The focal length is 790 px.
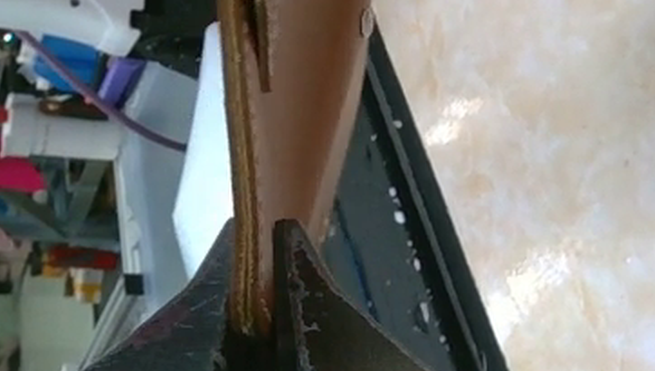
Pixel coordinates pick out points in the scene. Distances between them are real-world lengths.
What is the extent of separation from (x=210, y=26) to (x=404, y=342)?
262mm

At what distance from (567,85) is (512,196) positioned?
0.066m

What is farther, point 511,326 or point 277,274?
point 511,326

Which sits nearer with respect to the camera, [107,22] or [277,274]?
[277,274]

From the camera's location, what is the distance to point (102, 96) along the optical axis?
3.683ft

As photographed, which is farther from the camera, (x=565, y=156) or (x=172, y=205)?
(x=172, y=205)

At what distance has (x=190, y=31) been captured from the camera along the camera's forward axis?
558mm

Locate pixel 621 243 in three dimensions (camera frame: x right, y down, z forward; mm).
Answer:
(130, 25, 357)

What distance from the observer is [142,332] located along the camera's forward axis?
0.302ft

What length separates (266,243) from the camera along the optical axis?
0.383 ft

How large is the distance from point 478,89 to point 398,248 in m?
0.117

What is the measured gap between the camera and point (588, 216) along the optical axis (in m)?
0.374

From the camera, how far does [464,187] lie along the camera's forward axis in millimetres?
455

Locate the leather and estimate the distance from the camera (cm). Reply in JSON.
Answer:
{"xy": [304, 29], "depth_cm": 13.6}

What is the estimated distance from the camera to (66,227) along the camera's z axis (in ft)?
11.882

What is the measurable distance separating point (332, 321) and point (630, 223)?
0.288 metres

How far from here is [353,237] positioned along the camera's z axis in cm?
55.2

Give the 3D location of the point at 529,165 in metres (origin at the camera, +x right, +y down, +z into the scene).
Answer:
(0.103, -0.011, 0.409)
